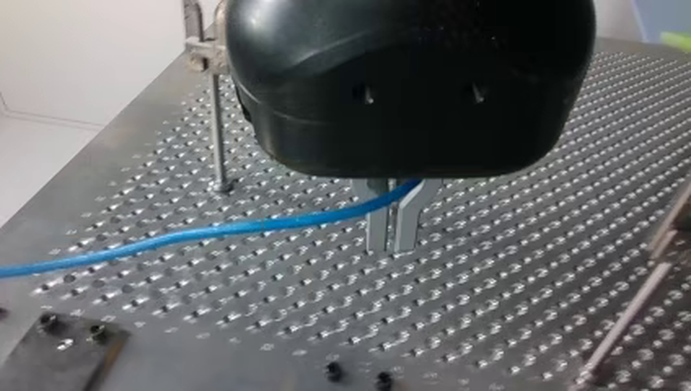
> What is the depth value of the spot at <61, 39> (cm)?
approximately 147.8 cm
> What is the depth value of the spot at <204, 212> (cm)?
approximately 38.9 cm
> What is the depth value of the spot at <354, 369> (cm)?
approximately 29.6 cm
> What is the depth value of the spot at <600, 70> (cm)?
approximately 68.3 cm
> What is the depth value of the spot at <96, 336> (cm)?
approximately 28.9 cm
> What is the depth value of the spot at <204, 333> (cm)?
approximately 30.5 cm
